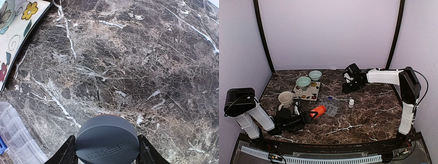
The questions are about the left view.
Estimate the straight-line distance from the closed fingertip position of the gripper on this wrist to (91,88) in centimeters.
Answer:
8.8

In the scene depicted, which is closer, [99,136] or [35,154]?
[99,136]

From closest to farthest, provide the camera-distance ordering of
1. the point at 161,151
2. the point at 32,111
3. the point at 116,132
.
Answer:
the point at 116,132 → the point at 161,151 → the point at 32,111

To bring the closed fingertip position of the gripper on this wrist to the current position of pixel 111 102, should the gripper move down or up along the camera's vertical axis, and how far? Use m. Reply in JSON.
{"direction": "up", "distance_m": 0.023}

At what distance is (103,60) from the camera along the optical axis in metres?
0.170

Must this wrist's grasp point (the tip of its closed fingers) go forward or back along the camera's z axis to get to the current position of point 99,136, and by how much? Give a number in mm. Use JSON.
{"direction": "back", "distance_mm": 17}

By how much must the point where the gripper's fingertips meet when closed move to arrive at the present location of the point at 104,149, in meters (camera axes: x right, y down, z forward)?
(-0.002, -0.001, -0.015)

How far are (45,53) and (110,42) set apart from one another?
0.113m

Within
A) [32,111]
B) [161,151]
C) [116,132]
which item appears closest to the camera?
[116,132]

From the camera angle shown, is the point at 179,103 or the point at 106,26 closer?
the point at 179,103

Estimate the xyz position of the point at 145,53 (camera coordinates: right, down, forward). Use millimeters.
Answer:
(58, -44, 167)

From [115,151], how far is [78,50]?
150 mm

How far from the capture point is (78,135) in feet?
0.257

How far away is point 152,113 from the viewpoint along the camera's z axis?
0.157m

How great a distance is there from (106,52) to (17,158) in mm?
283

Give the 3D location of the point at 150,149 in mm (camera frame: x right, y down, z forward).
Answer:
(31, 46, 68)

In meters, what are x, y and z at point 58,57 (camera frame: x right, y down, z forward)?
(-0.077, -0.040, 0.177)

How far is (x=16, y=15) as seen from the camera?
0.189m

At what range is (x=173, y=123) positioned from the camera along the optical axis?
6.00 inches

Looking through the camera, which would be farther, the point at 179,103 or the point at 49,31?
the point at 49,31

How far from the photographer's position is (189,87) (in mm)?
156

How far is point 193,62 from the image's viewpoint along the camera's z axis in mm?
159

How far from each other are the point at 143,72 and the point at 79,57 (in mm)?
98

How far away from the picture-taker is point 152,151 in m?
0.065

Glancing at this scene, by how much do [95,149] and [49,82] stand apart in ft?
0.449

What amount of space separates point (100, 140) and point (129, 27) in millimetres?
167

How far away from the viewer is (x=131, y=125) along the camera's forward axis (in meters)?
0.085
